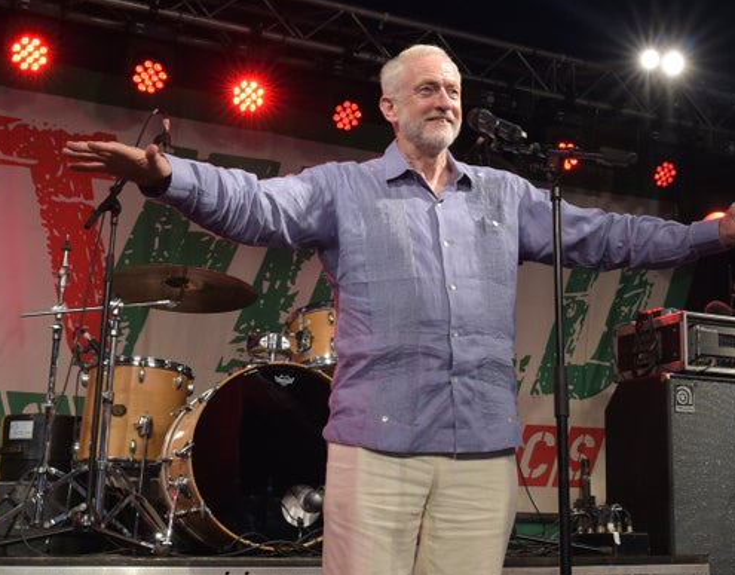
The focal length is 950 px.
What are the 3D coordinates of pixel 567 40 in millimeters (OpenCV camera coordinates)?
(1541, -1893, 7279)

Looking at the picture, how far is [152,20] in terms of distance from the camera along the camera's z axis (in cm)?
632

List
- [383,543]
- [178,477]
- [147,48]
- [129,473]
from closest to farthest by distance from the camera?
[383,543] → [178,477] → [129,473] → [147,48]

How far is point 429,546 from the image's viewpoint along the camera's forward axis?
198 cm

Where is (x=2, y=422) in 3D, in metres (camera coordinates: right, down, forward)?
(-2.09, 0.78, 5.58)

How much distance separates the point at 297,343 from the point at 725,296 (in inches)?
180

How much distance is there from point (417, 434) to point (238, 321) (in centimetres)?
474

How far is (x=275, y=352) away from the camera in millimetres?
4888

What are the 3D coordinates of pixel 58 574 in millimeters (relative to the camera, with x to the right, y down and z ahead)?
(-942, 877, 2947)

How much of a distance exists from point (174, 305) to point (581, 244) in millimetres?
3088

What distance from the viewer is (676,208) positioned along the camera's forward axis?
816cm

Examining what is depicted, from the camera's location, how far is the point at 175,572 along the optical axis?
306cm

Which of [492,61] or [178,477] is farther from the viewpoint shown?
[492,61]

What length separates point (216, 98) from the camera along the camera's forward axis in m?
6.81

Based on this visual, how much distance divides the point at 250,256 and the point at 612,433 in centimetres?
316

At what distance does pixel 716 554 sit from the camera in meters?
3.98

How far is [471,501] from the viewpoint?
6.50 ft

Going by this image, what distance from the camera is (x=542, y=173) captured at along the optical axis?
8.46 feet

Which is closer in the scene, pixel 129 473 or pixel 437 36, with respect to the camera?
pixel 129 473

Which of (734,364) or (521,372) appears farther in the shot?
(521,372)

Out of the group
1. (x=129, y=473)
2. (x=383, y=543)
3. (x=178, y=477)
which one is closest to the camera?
(x=383, y=543)

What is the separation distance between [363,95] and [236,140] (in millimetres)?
967

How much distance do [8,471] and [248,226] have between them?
3793 millimetres
